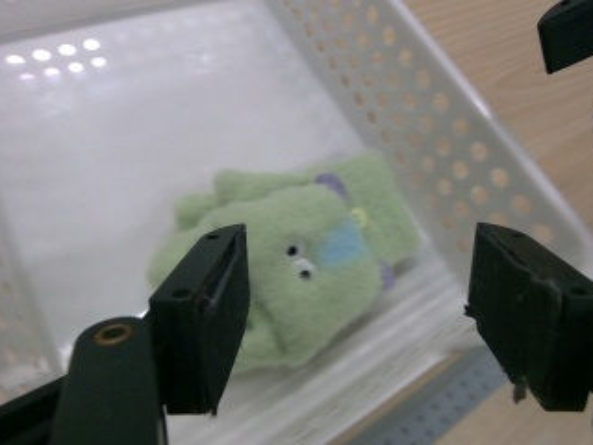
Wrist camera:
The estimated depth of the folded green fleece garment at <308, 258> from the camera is 16.1 cm.
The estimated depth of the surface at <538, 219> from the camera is 16.4 cm.
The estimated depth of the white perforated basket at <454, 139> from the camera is 18.9 cm.
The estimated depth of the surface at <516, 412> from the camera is 19.5 cm.
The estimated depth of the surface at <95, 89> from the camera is 23.8 cm.
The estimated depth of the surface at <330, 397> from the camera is 18.5 cm.
